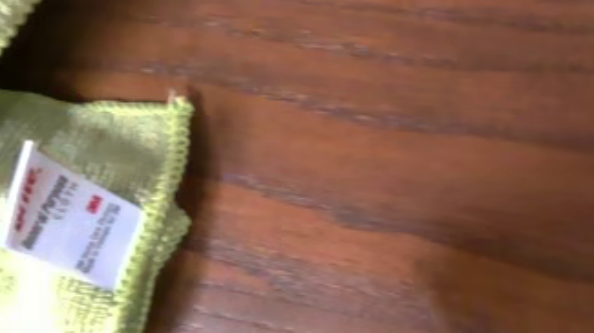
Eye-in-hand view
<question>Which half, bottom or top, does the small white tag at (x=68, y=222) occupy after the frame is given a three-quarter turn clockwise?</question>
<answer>bottom</answer>
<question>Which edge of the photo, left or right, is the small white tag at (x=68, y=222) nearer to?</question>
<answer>left</answer>
